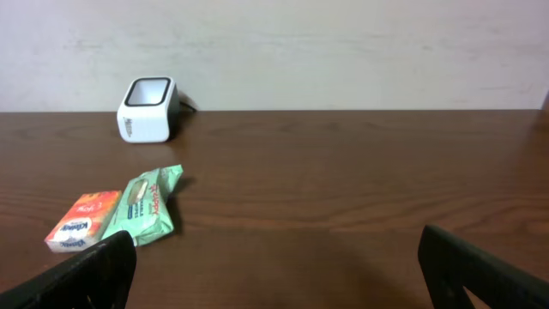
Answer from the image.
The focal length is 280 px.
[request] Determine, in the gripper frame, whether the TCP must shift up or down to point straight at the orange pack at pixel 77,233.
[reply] Down.
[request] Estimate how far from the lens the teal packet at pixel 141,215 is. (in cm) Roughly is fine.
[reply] 29 cm.
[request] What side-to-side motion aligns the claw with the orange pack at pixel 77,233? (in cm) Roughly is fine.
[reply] Left 20 cm.
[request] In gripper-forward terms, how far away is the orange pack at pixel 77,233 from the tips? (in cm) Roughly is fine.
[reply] 15 cm.
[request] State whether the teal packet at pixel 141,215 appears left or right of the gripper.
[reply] Left.
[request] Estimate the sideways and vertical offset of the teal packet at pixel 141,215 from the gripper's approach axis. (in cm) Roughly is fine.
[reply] Left 14 cm, down 11 cm.
